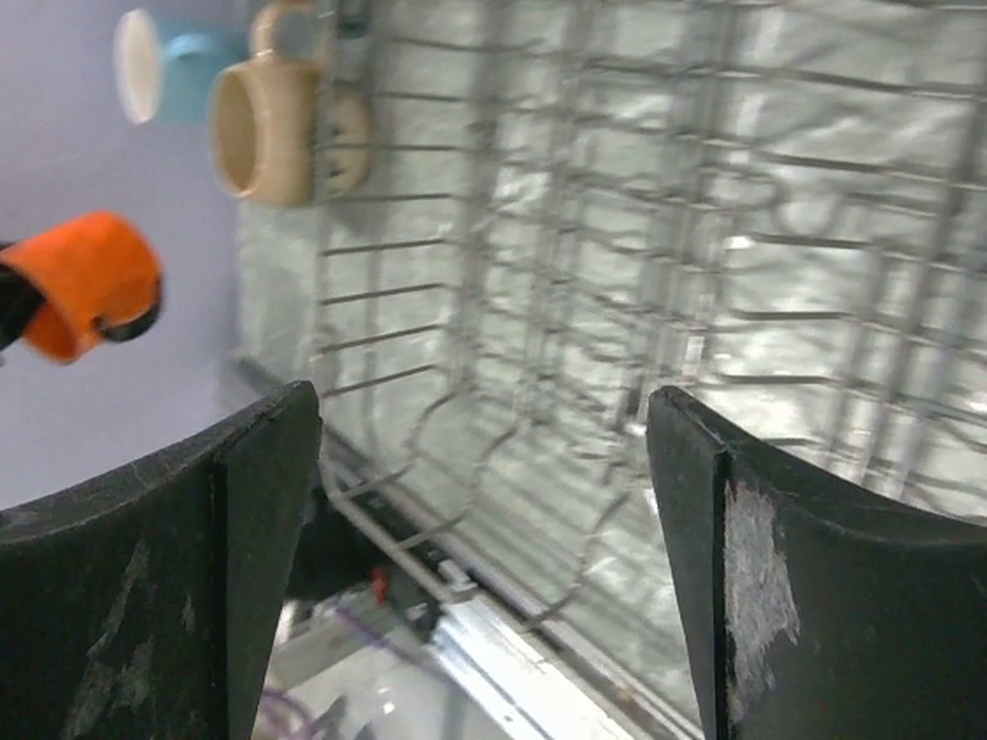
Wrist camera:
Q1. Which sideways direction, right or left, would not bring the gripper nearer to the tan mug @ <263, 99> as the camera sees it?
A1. Right

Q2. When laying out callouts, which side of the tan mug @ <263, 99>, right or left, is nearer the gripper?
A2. Right

